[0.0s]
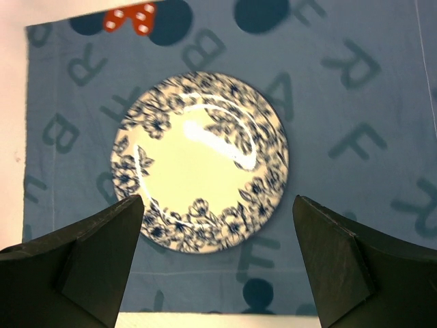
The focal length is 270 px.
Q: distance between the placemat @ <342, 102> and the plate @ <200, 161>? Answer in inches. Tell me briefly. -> Looks like 7.1 inches.
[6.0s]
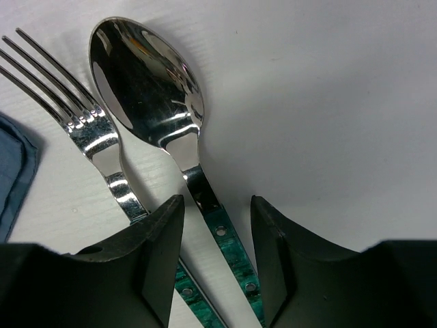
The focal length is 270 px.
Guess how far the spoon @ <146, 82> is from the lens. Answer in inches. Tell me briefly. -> 4.5 inches from the camera.
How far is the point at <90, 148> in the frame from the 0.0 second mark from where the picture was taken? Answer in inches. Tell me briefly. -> Roughly 14.5 inches.
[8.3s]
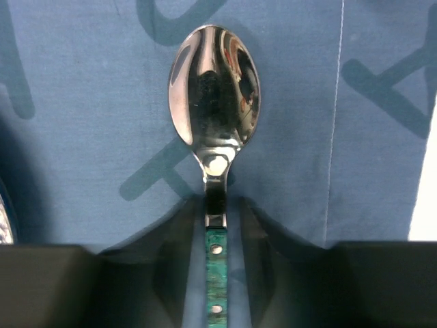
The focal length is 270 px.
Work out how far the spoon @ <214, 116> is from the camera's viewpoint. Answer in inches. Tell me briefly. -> Roughly 4.7 inches.
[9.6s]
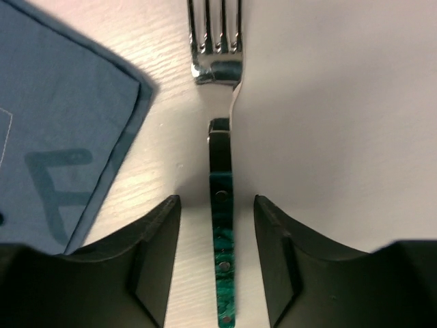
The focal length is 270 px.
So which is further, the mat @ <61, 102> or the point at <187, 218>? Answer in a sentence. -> It's the point at <187, 218>.
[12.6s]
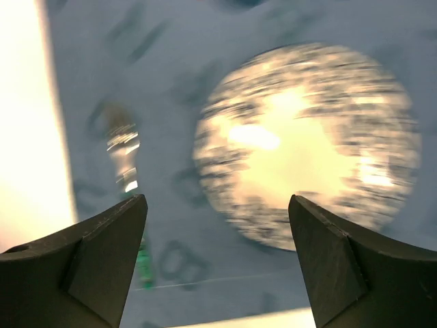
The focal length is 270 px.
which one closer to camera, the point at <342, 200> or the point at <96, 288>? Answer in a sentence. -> The point at <96, 288> is nearer the lens.
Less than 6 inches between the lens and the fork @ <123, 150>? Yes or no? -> No
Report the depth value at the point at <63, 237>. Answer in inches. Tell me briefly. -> Around 3.4 inches.
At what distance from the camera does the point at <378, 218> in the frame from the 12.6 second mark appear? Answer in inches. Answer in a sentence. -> I'd say 11.9 inches.
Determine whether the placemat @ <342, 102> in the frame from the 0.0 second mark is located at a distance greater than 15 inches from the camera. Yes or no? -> No
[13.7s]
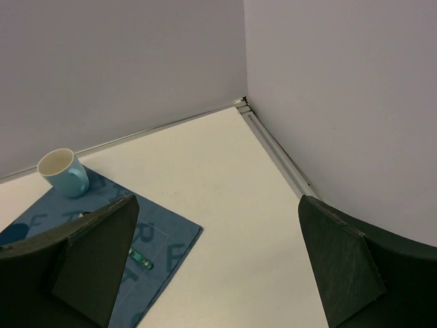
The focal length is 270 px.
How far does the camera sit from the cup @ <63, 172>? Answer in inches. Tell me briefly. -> Depth: 22.9 inches.
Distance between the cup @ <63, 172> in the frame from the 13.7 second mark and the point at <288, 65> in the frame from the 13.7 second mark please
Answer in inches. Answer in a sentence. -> I get 21.0 inches.
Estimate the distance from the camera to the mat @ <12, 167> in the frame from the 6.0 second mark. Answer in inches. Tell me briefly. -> Somewhere near 5.6 inches.
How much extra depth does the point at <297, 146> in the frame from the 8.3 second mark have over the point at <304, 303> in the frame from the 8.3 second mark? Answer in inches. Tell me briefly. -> Looks like 3.7 inches.
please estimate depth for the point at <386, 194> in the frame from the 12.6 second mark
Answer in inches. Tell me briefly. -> Looks like 11.8 inches.
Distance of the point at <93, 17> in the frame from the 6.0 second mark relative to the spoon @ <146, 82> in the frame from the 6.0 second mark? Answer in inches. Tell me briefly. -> About 1.5 inches apart.
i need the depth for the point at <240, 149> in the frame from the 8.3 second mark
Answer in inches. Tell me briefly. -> Estimated at 4.9 inches.
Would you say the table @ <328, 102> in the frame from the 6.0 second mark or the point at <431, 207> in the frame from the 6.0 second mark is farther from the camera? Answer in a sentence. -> The point at <431, 207> in the frame from the 6.0 second mark is deeper.
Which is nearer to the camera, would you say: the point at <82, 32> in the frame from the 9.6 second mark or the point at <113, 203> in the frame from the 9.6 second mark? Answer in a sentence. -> It looks like the point at <82, 32> in the frame from the 9.6 second mark is nearer.
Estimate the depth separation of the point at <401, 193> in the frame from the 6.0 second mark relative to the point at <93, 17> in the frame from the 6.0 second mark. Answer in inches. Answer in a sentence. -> It's 1.3 inches deeper.
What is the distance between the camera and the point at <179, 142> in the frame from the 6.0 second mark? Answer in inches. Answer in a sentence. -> It's about 5.2 inches away.
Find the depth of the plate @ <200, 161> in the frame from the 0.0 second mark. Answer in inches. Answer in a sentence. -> The plate @ <200, 161> in the frame from the 0.0 second mark sits about 13.0 inches away.
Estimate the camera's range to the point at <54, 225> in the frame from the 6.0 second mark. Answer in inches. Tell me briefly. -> 6.2 inches or so.
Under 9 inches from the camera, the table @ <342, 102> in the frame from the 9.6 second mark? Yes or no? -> Yes
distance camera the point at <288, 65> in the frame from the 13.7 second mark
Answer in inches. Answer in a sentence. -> I'd say 21.9 inches.
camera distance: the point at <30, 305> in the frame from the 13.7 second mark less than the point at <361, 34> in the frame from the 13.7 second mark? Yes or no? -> Yes
